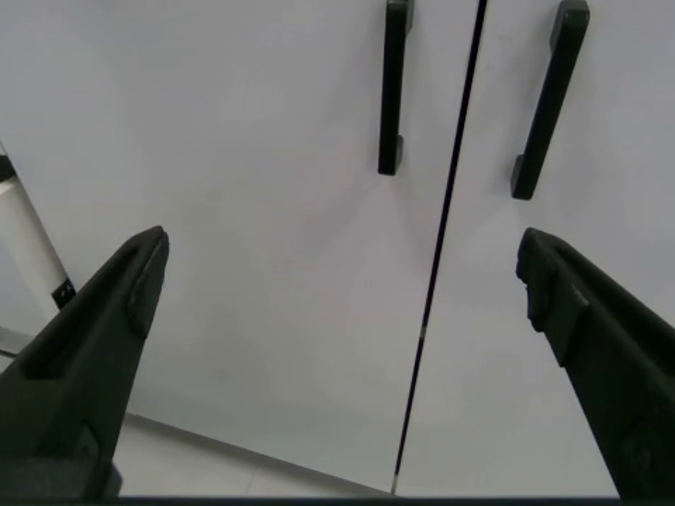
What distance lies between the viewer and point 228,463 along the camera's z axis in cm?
70.9

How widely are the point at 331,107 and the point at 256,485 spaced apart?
0.607 m

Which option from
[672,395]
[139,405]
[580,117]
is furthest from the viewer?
[139,405]

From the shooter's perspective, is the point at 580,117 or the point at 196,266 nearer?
the point at 580,117

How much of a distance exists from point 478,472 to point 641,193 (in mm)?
375

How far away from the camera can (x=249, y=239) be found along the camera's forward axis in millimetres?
385

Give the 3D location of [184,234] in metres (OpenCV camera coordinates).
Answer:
(-0.137, -0.017, 0.402)

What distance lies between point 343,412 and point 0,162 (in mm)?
431

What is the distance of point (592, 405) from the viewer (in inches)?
3.72

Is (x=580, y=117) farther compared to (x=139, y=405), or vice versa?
(x=139, y=405)

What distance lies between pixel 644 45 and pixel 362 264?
0.730ft

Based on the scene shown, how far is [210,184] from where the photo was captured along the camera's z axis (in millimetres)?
358

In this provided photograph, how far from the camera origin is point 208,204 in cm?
37.1

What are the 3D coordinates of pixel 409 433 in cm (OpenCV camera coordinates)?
(7.8, 20.0, 51.1)

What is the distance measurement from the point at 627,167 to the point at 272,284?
0.279 metres

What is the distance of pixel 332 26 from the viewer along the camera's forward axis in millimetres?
260

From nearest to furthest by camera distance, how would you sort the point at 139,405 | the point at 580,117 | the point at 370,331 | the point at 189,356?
the point at 580,117 < the point at 370,331 < the point at 189,356 < the point at 139,405

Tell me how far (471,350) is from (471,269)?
0.305ft

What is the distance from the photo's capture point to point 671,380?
76 millimetres

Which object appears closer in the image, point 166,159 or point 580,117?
point 580,117

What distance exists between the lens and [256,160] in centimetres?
33.2

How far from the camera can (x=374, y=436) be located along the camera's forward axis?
534mm

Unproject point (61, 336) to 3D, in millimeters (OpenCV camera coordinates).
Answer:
(-50, 15, 80)
